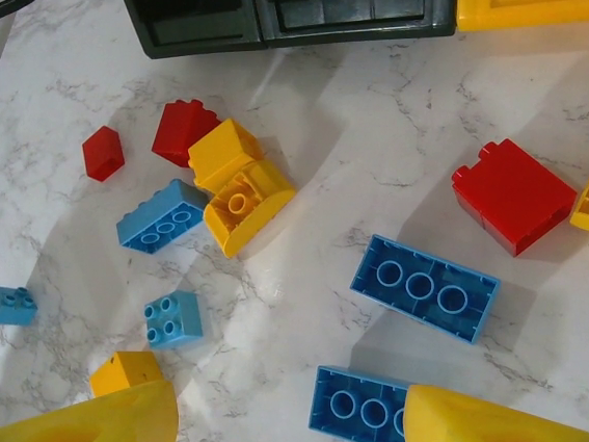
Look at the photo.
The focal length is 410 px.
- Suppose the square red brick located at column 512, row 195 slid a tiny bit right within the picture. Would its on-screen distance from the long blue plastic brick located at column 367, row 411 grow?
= yes
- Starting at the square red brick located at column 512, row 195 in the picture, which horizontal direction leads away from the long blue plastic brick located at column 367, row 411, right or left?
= right
